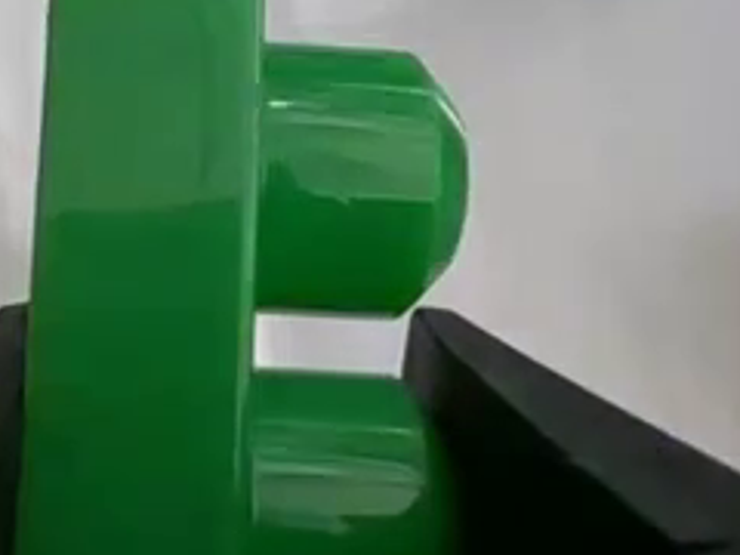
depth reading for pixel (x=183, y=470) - 83 mm
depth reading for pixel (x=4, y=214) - 248 mm
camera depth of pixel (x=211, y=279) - 85 mm
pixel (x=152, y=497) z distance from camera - 82 mm
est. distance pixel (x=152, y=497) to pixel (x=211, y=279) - 19 mm
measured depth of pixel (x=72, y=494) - 81 mm
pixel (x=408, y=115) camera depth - 96 mm
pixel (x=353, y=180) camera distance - 93 mm
